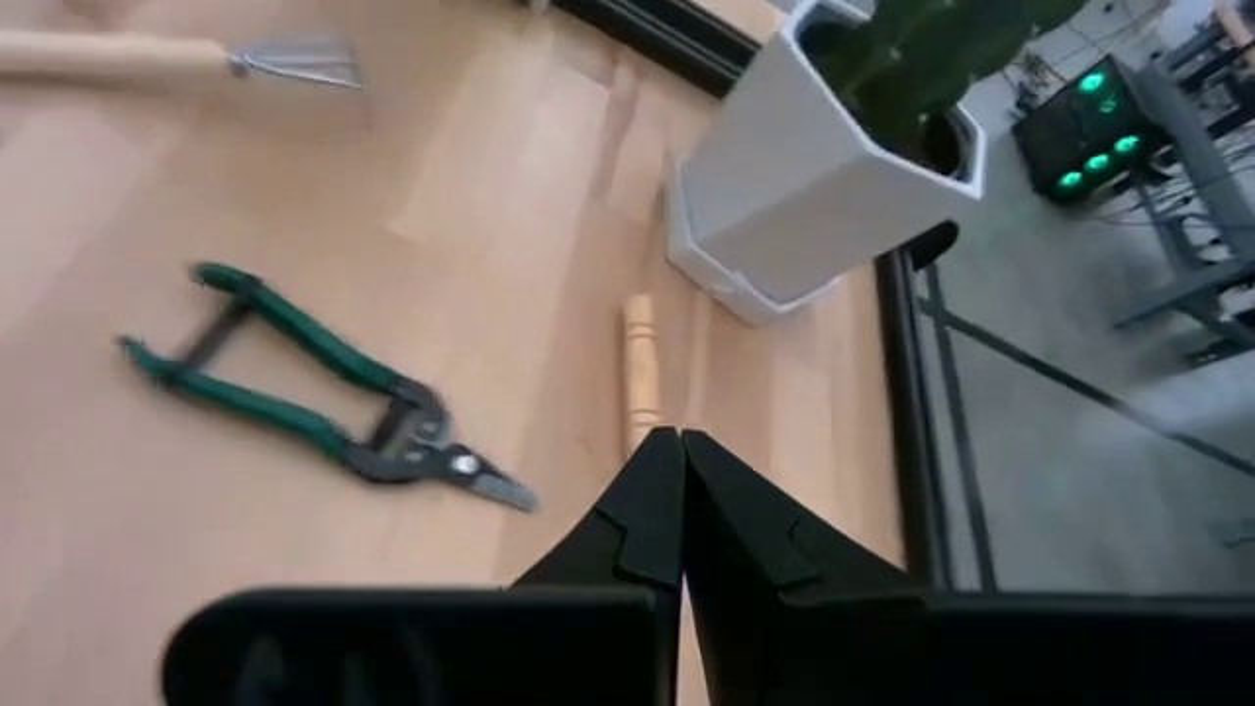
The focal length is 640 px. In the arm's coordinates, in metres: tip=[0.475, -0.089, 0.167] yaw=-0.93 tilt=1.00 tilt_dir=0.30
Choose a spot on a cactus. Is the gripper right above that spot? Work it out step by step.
Cactus: at (922, 50)
Going straight down, the gripper lands at: (436, 616)
Gap right in the picture ~ 0.143 m
Gap up in the picture ~ 0.227 m
Picture right, in the arm's axes = (cos(yaw), sin(yaw)) = (cos(-0.93), sin(-0.93)) = (0.598, -0.802)
Picture up, in the arm's axes = (-sin(yaw), cos(yaw)) = (0.802, 0.598)
Move = gap right * picture right + gap up * picture up = 0.143 * (0.598, -0.802) + 0.227 * (0.802, 0.598) = (0.268, 0.021) m
Goal = tip + move = (0.475, -0.089) + (0.268, 0.021) = (0.743, -0.068) m
Length of the move = sqrt(0.268**2 + 0.021**2) = 0.269 m
Lined up (within 0.02 m)? 0.269 >= 0.02, so no
